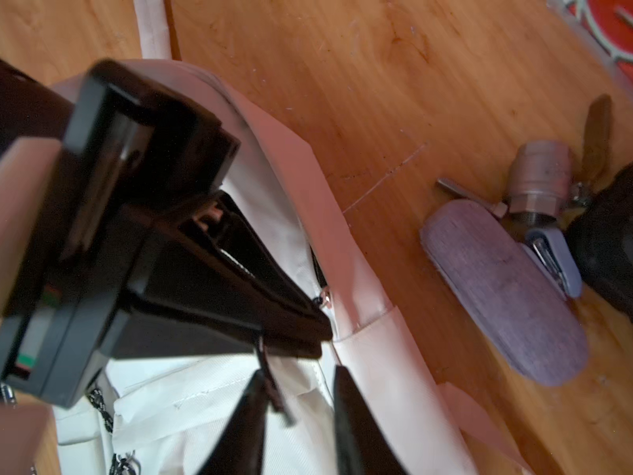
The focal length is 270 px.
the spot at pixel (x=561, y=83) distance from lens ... 11.4 inches
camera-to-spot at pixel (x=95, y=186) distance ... 2.7 inches
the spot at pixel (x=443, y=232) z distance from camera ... 9.7 inches
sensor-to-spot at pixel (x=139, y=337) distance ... 3.2 inches
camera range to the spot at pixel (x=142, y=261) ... 2.8 inches
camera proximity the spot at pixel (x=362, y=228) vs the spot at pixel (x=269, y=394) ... the spot at pixel (x=269, y=394)
